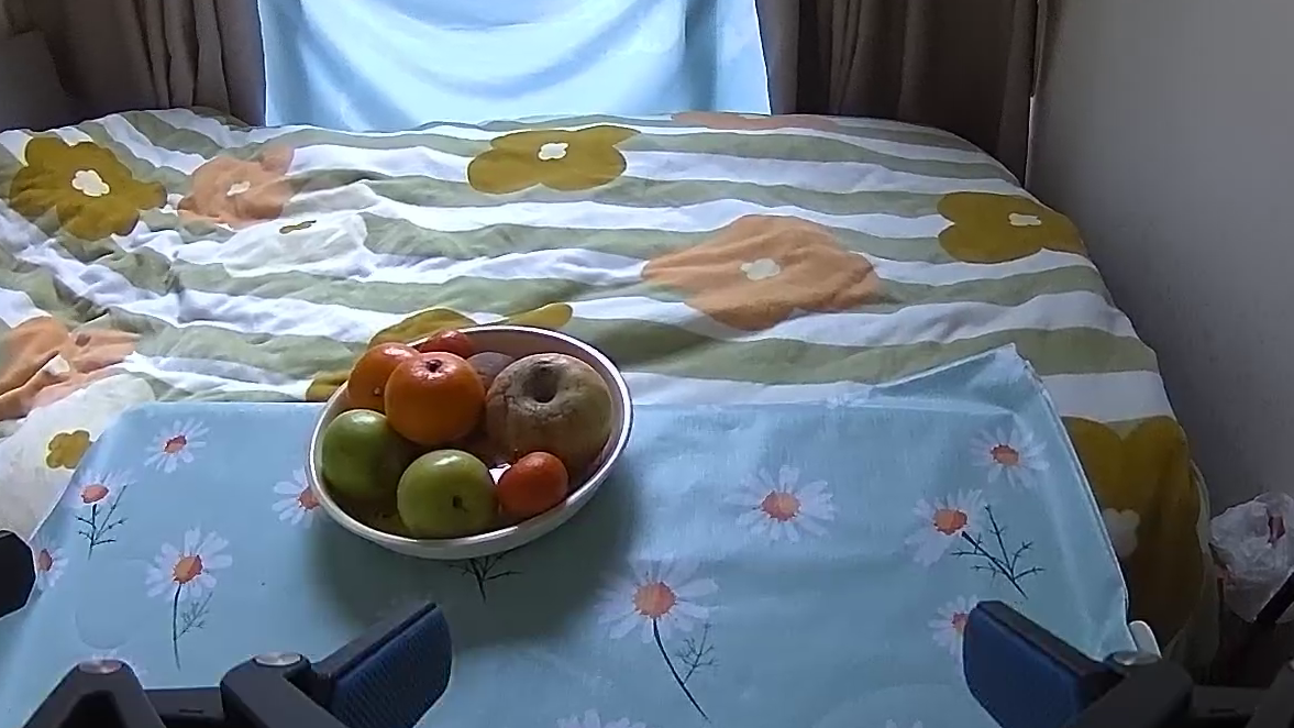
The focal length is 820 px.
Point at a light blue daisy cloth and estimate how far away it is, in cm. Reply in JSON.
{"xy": [800, 576], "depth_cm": 43.4}
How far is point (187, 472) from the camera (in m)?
0.492
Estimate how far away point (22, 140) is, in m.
1.038
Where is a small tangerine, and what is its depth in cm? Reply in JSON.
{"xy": [533, 483], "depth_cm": 41.9}
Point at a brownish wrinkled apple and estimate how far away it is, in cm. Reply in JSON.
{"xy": [550, 406], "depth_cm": 44.8}
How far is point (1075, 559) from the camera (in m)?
0.428
